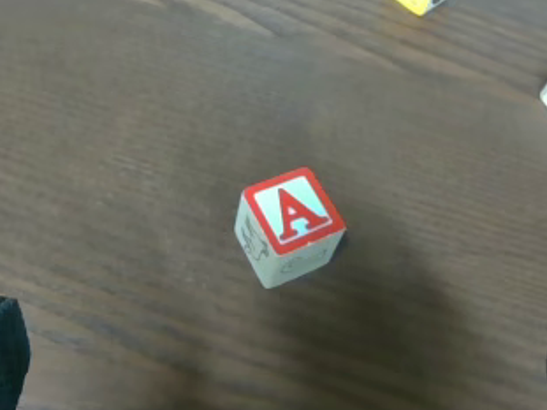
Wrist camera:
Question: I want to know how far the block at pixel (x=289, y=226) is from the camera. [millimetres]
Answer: ~206 millimetres.

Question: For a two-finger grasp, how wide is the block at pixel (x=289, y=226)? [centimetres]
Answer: ~3.8 centimetres.

